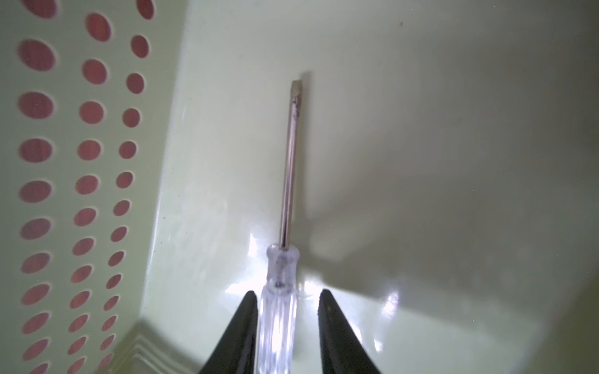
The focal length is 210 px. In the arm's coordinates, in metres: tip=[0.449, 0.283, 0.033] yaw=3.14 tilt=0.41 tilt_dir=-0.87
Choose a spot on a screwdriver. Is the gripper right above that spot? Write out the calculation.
Screwdriver: at (279, 291)
Where the gripper would land: (299, 288)
Error right in the image ≈ -0.009 m
Error up in the image ≈ 0.001 m
Image right, in the arm's axes = (cos(yaw), sin(yaw)) = (cos(3.14), sin(3.14)) = (-1.000, 0.002)
Image up, in the arm's axes = (-sin(yaw), cos(yaw)) = (-0.002, -1.000)
Move = error right × image right + error up × image up = -0.009 × (-1.000, 0.002) + 0.001 × (-0.002, -1.000) = (0.009, -0.001) m
New position = tip + move = (0.449, 0.283) + (0.009, -0.001) = (0.458, 0.282) m
Length of the move = √(0.009² + (-0.001)²) = 0.009 m
Lined up (within 0.02 m)? 0.009 < 0.02, so yes
